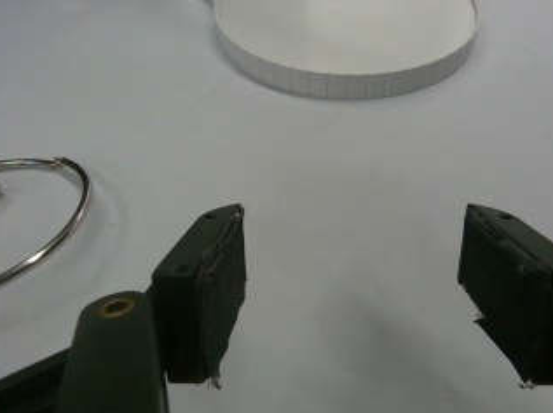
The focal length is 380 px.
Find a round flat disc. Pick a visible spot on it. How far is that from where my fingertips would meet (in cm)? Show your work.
Where the fingertips would meet: at (350, 230), depth: about 11.2 cm
Round flat disc: at (348, 44), depth: about 21.8 cm
Forward = object depth - fingertip depth = 21.8 - 11.2 = 10.6 cm
Right of the fingertips: about 0.7 cm
Down from the fingertips: about -10.1 cm
Distance = sqrt(forward^2 + right^2 + down^2) = sqrt(10.6^2 + 0.7^2 + (-10.1)^2) = 14.7 cm
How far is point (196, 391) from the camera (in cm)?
12.1
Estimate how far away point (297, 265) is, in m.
0.149
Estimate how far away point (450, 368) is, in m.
0.126
